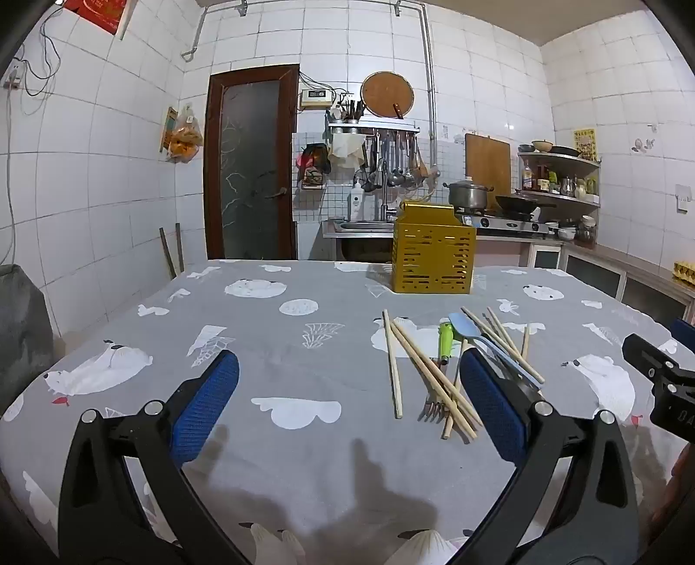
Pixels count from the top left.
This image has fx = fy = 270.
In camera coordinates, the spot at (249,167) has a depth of 1.6 m.
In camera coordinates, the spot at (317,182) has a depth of 1.5 m.
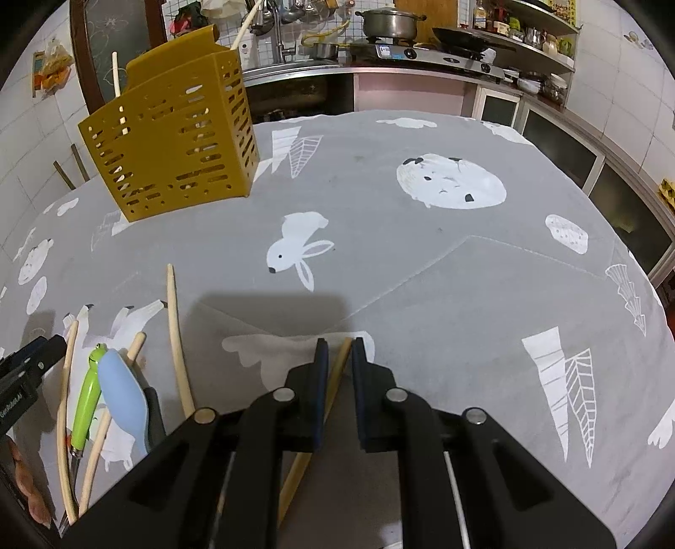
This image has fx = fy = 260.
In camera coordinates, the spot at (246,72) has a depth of 0.9 m.
